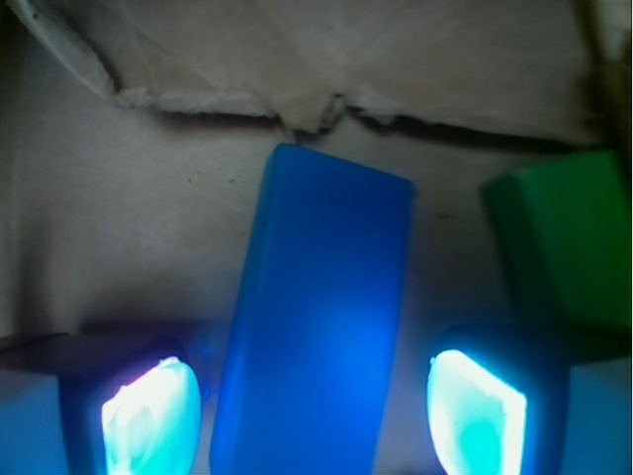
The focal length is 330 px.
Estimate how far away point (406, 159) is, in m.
0.079
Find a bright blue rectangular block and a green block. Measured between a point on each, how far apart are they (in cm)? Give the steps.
Bright blue rectangular block: at (313, 343), depth ≈ 5.7 cm
Green block: at (559, 213), depth ≈ 6.8 cm
Gap in the image plane ≈ 6.0 cm
Depth gap = 6.8 - 5.7 = 1.1 cm
Distance = sqrt(gap in the image plane^2 + depth gap^2) = sqrt(6.0^2 + 1.1^2) = 6.1 cm
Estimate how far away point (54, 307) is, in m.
0.068
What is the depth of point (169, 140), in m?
0.073
